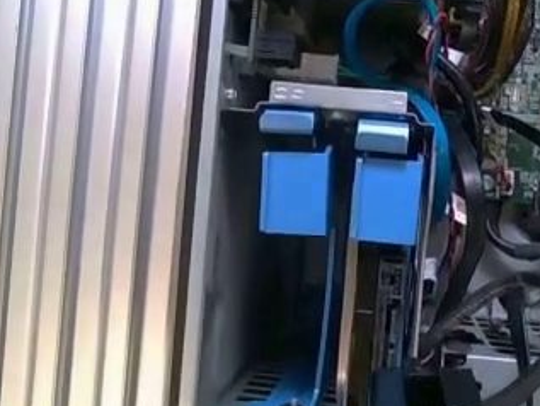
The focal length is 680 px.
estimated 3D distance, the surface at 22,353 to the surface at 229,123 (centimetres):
24.7
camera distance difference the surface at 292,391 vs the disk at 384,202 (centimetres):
6.4
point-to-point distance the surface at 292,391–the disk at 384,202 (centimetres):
10.2
